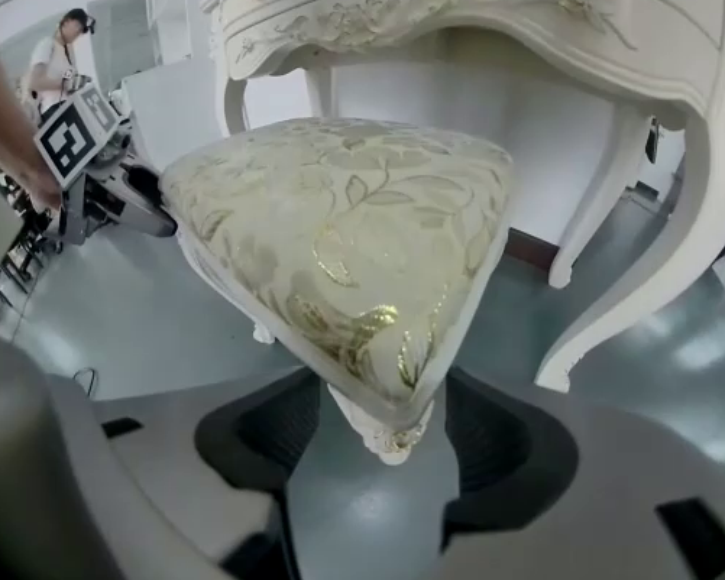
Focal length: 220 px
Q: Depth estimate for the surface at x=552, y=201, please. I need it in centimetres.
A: Roughly 46.0 centimeters.
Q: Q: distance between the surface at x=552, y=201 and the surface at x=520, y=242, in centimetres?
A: Roughly 17.5 centimeters.
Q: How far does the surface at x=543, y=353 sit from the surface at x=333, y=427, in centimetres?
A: Roughly 51.7 centimeters.
